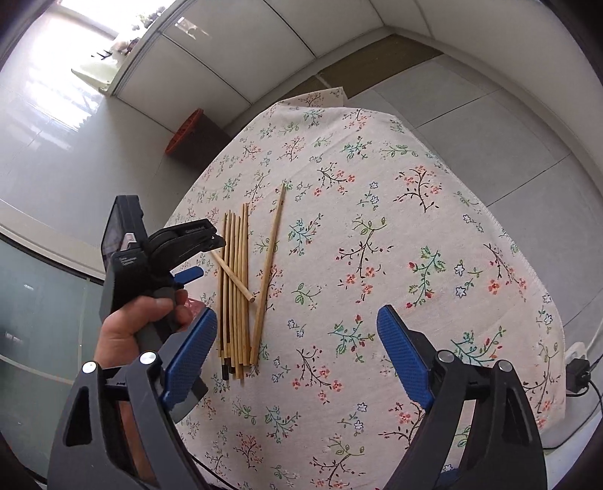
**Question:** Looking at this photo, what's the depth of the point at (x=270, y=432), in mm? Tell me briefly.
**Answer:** Roughly 201 mm.

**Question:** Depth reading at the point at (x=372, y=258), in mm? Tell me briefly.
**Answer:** Maybe 208 mm.

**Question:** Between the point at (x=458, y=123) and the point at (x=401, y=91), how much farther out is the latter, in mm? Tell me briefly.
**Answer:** About 142 mm further away.

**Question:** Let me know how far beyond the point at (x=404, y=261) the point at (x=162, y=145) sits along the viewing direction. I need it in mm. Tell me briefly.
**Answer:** 730 mm.

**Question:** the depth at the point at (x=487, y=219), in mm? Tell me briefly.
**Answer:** Close to 165 mm.

